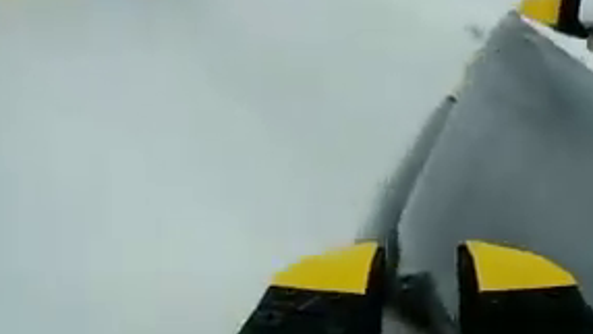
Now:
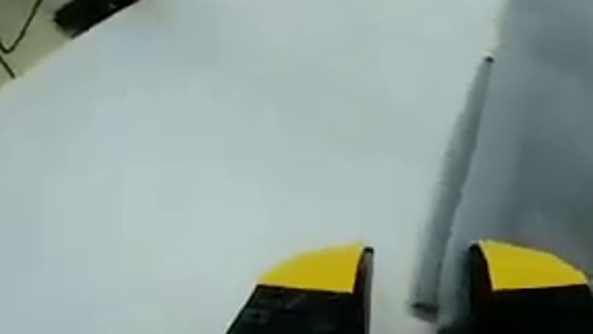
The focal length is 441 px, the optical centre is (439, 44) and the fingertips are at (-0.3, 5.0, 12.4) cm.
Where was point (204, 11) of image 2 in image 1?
out of view
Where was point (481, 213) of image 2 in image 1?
[418, 246]
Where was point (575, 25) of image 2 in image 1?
[536, 86]
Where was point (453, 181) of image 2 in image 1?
[389, 212]
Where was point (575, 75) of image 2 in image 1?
[526, 129]
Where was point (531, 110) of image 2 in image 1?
[479, 154]
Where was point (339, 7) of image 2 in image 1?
[325, 18]
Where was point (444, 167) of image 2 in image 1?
[383, 197]
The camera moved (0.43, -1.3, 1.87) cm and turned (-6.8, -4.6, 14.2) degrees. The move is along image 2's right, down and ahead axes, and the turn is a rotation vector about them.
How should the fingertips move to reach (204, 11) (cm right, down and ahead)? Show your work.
In image 1: out of view, so can't triangulate
Estimated depth ≈ 22.9 cm
Right of the camera ≈ -13.6 cm
Down from the camera ≈ -1.9 cm
Offset = (right, down, depth) - fingertips = (-13.6, -1.9, 22.9) - (-0.3, 5.0, 12.4) = (-13.3, -6.9, 10.5) cm
Is that point where the fingertips would close? no
